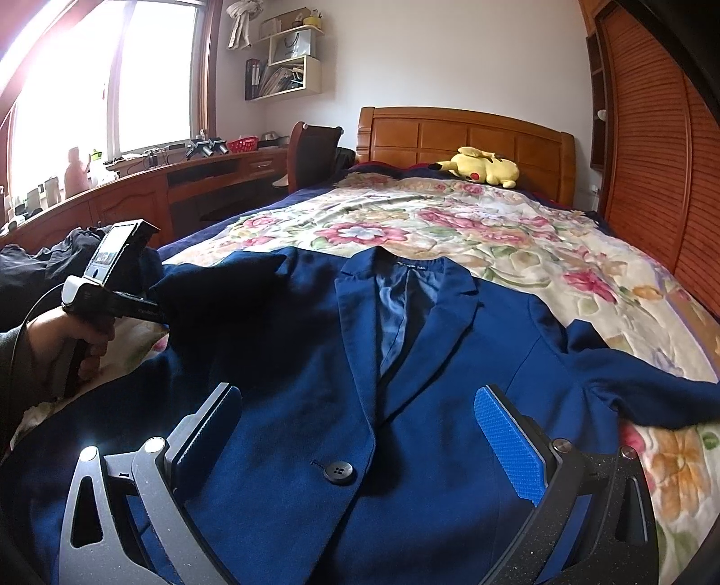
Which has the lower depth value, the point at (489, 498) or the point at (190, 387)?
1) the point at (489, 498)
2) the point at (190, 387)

1

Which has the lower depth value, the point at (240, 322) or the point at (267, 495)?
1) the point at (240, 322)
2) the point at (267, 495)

2

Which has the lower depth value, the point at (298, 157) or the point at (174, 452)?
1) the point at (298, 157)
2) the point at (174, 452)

2

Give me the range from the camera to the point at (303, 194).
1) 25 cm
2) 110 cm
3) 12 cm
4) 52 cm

2

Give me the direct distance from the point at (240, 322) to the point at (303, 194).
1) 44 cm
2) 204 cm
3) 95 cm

3

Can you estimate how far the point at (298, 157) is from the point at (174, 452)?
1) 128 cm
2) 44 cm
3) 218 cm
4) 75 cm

1

